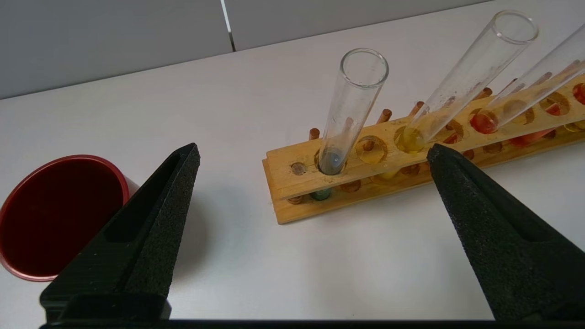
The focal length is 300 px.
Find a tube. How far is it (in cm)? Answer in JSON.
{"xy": [510, 31], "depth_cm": 12.6}
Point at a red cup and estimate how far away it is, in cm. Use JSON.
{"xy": [67, 198], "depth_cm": 22.4}
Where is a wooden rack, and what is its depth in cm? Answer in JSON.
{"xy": [295, 178], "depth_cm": 20.5}
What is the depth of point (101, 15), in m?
0.281
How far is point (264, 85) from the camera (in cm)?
34.7
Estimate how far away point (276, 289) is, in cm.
25.4
